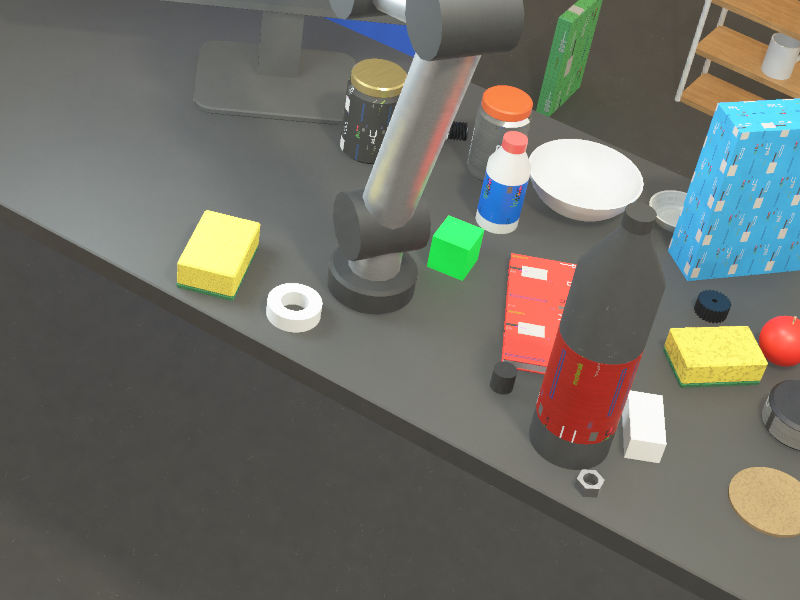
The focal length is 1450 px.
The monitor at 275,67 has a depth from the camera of 6.5ft.
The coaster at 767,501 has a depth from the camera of 5.0ft.
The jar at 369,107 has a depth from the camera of 5.9ft.
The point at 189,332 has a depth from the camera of 8.9ft.
